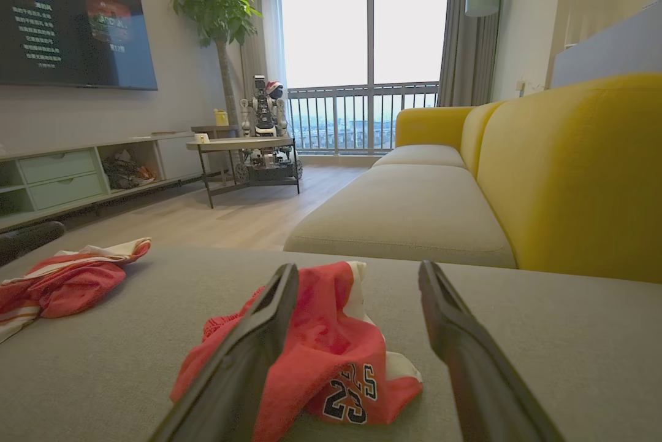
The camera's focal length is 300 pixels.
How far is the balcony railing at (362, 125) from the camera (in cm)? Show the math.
Physical span ~ 86.5 cm
Opposite edges: (361, 85), (364, 154)
Span in the image = sqrt((364 - 361)**2 + (154 - 85)**2) = 69 px
Depth = focal length * physical span / span in the image = 300 * 86.5 / 69 = 376.1 cm
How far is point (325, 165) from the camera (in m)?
4.124
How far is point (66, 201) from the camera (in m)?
1.820
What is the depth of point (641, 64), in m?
0.799
